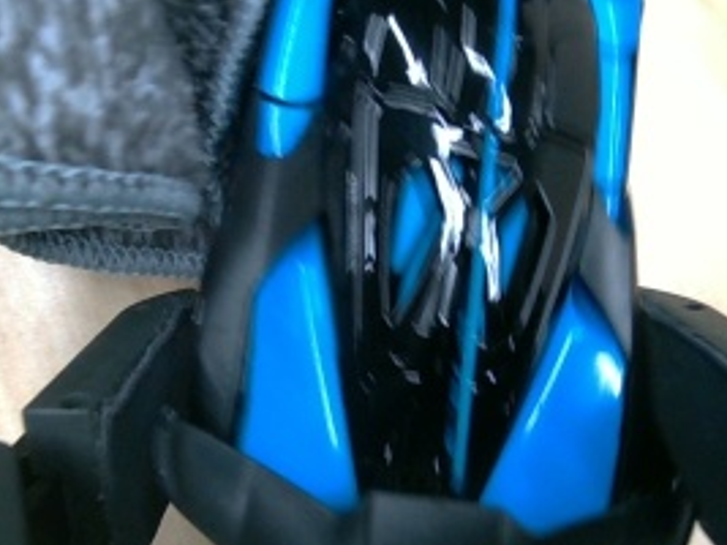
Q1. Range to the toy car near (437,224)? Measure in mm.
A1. Depth: 75 mm.

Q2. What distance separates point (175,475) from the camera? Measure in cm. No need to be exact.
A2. Looks like 7 cm.

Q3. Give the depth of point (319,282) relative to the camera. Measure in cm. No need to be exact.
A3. 7 cm, roughly.

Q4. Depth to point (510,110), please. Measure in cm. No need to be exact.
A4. It's about 7 cm away.

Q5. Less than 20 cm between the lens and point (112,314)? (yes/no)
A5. yes

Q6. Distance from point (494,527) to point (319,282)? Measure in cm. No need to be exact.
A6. Straight line: 3 cm.

